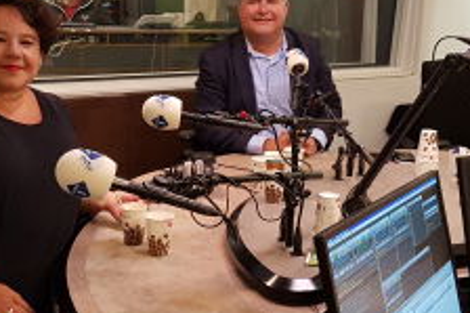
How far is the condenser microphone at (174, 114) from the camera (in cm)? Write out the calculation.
Opposite edges: (144, 122), (258, 122)
Physical size across the line of sight ≈ 26.9 cm
Size in the image = 258 - 144 = 114 px
Focal length ≈ 790 px
Depth = focal length * physical size / size in the image = 790 * 26.9 / 114 = 186.4 cm
